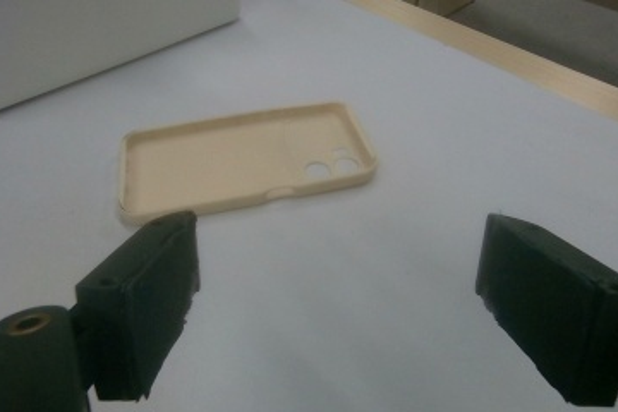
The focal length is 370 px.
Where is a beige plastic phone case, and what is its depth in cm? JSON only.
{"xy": [208, 167], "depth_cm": 25.7}
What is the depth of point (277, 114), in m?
0.29
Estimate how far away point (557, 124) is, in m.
0.29
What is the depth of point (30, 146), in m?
0.27
